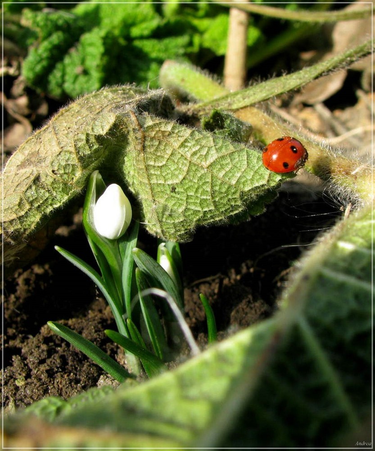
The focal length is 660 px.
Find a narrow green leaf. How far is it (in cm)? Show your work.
Location: (128, 265)
Opposite edges: (128, 317), (133, 221)
Size in pixels = √((133 - 128)² + (317 - 221)²) = 96 px
Real size ≈ 1.6 cm
Depth = focal length × real size / size in pixels = 660 × 1.6 / 96 = 11.0 cm
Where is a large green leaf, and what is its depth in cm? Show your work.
Location: (257, 371)
Opposite edges: (14, 444), (370, 315)
Size in pixels = √((370 - 14)² + (444 - 315)²) = 379 px
Real size ≈ 4.3 cm
Depth = focal length × real size / size in pixels = 660 × 4.3 / 379 = 7.5 cm
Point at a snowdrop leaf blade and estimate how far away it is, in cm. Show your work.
Location: (90, 351)
Opposite edges: (49, 321), (130, 377)
Size in pixels = √((130 - 49)² + (377 - 321)²) = 98 px
Real size ≈ 1.6 cm
Depth = focal length × real size / size in pixels = 660 × 1.6 / 98 = 10.8 cm
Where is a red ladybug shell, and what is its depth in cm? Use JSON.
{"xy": [284, 155], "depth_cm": 10.3}
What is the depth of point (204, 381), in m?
0.076
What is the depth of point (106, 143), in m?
0.107
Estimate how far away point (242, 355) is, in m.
0.077
